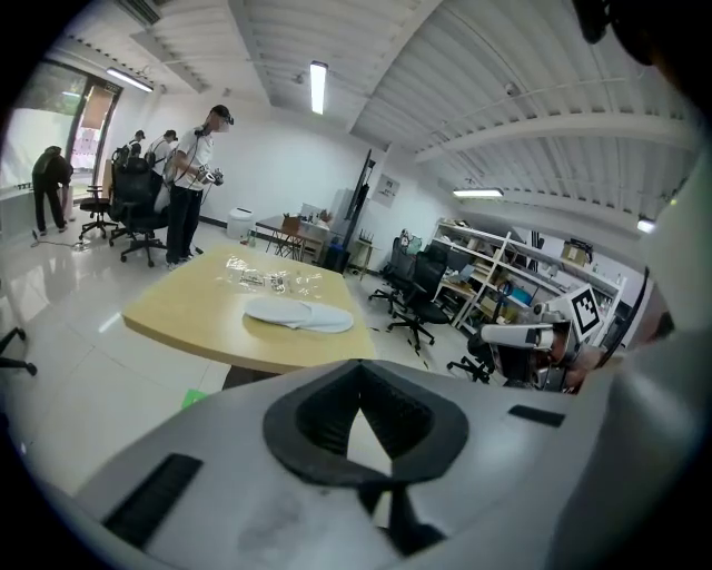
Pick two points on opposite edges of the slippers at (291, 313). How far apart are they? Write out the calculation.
True size ≈ 31.0 cm
Edges: (243, 307), (353, 322)
Size in the image = sqrt((353 - 243)^2 + (322 - 307)^2) = 111 px
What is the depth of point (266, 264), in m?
0.648
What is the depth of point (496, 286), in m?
2.509
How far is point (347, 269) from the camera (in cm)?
358.1
